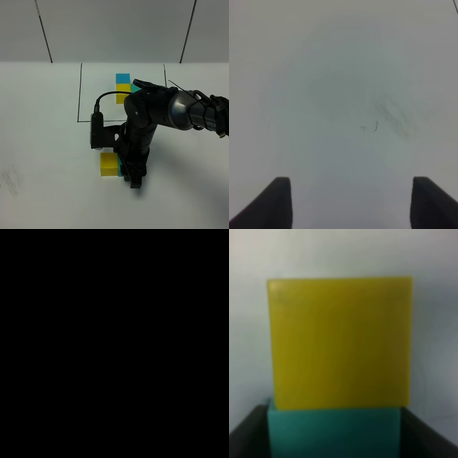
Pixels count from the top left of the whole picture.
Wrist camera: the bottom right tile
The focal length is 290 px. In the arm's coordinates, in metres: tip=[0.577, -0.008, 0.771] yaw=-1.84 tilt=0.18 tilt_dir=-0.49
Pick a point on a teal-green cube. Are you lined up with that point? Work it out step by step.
Teal-green cube: pixel (333, 431)
Spot straight below the gripper: (320, 416)
Error right in the picture ≈ 0.001 m
Error up in the picture ≈ 0.007 m (as if seen from straight overhead; perspective puts the point's pixel below the landing spot)
Picture right, in the arm's axes = (cos(yaw), sin(yaw)) = (cos(-1.84), sin(-1.84)) = (-0.266, -0.964)
Picture up, in the arm's axes = (-sin(yaw), cos(yaw)) = (0.964, -0.266)
Move = error right × picture right + error up × picture up = 0.001 × (-0.266, -0.964) + 0.007 × (0.964, -0.266) = (0.006, -0.003) m
Goal = tip + move = (0.577, -0.008) + (0.006, -0.003) = (0.583, -0.011) m
Length of the move = √(0.006² + (-0.003)²) = 0.007 m
Lined up (within 0.02 m)? 0.007 < 0.02, so yes
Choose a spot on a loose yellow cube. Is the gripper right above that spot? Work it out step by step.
Loose yellow cube: pixel (340, 341)
Spot straight below the gripper: (320, 416)
Error right in the picture ≈ 0.003 m
Error up in the picture ≈ 0.037 m
Picture right, in the arm's axes = (cos(yaw), sin(yaw)) = (cos(-1.84), sin(-1.84)) = (-0.266, -0.964)
Picture up, in the arm's axes = (-sin(yaw), cos(yaw)) = (0.964, -0.266)
Move = error right × picture right + error up × picture up = 0.003 × (-0.266, -0.964) + 0.037 × (0.964, -0.266) = (0.035, -0.013) m
Goal = tip + move = (0.577, -0.008) + (0.035, -0.013) = (0.612, -0.021) m
Length of the move = √(0.035² + (-0.013)²) = 0.037 m
Lined up (within 0.02 m)? 0.037 ≥ 0.02, so no
